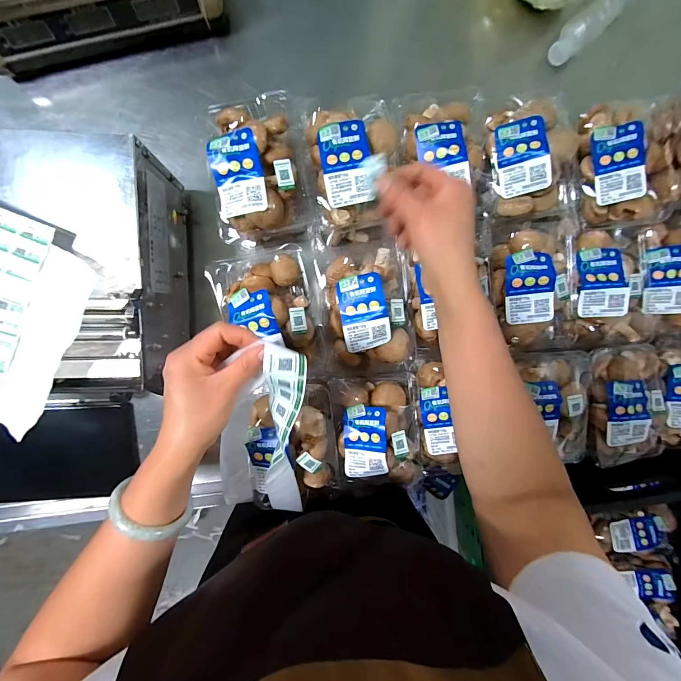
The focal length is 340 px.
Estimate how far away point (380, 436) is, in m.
0.45
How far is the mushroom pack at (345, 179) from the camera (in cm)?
44.1
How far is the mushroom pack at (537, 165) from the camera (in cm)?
46.6
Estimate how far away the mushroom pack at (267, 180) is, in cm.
44.5
